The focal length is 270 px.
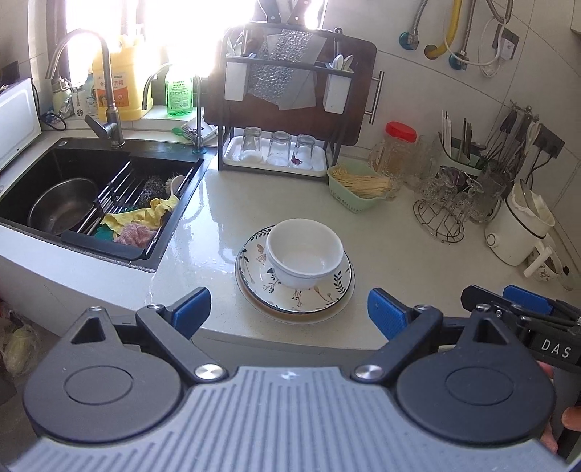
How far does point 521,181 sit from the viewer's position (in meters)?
0.531

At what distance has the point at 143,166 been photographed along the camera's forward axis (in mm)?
700

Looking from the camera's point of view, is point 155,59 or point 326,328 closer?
point 326,328

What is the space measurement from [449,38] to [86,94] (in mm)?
1178

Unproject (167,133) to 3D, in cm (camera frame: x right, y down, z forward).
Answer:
(-40.0, -30.8, 78.6)

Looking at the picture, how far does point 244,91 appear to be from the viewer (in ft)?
1.767

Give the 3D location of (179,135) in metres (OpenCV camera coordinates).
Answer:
(-0.351, -0.293, 0.780)

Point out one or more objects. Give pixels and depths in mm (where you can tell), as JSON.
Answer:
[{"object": "pink cloth", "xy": [134, 232], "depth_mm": 507}, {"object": "wire stand", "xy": [439, 214]}, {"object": "steel pot", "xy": [62, 209], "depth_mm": 722}, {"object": "yellow cloth", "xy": [145, 216], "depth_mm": 580}, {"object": "white bowl", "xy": [304, 252], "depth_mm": 480}, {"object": "pale glossy desk", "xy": [218, 225], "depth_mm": 538}]

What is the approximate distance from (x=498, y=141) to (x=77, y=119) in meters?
1.508

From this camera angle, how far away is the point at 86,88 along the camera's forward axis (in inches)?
27.29

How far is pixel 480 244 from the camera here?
63.1 cm

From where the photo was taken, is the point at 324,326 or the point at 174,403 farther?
the point at 324,326

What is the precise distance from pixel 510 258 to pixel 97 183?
4.332ft

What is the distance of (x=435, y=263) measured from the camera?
0.555 meters

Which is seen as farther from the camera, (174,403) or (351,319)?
(351,319)

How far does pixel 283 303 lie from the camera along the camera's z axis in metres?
0.403

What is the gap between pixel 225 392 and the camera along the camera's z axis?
5.1cm

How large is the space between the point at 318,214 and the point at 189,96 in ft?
1.852
